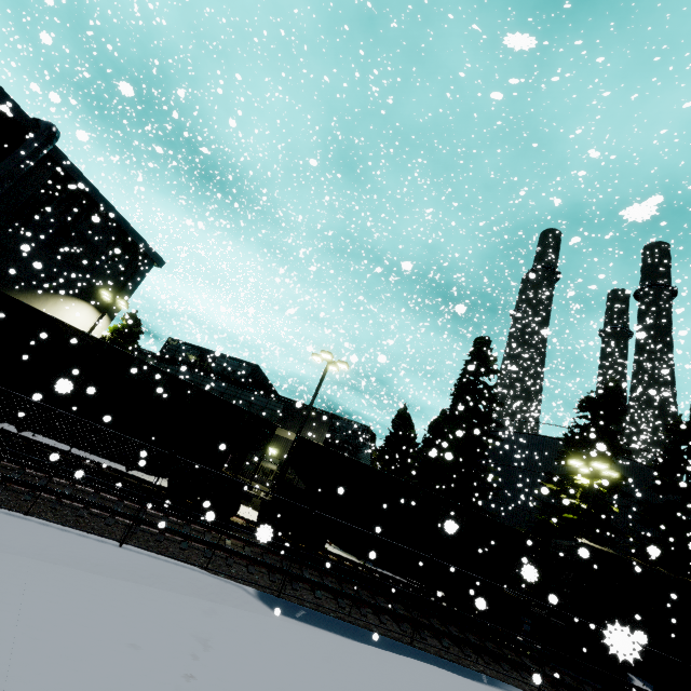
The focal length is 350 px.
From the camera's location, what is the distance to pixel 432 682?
23.6 ft

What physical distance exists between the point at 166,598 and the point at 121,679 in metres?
2.40

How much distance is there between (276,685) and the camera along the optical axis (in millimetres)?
4859

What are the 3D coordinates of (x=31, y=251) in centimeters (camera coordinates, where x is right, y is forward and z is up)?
(-2166, 2386, 652)

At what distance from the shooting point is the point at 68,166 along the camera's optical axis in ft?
78.0

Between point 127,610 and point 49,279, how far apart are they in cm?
2862

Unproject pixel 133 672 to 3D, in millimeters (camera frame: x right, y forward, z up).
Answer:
(-2425, 3949, -3733)

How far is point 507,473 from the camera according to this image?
96.1ft

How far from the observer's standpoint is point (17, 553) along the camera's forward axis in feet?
19.0

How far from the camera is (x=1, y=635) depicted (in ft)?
12.0

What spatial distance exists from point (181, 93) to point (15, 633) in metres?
7.90

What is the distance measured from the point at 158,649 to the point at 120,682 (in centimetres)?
90

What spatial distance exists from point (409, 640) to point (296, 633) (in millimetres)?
4827

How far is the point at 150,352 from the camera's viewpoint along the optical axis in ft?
100

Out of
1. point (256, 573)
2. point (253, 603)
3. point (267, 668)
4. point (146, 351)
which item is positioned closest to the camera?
point (267, 668)

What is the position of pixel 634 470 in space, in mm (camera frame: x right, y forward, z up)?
(21969, 26281, -9486)

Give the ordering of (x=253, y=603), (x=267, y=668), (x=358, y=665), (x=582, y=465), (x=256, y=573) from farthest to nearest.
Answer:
1. (x=582, y=465)
2. (x=256, y=573)
3. (x=253, y=603)
4. (x=358, y=665)
5. (x=267, y=668)

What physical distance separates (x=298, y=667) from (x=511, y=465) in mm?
28516

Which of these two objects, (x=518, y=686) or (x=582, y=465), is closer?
(x=518, y=686)

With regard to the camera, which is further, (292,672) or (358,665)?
(358,665)

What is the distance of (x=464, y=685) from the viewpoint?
7824 mm

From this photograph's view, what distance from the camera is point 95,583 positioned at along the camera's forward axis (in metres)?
5.48

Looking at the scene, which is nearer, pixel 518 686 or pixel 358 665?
pixel 358 665
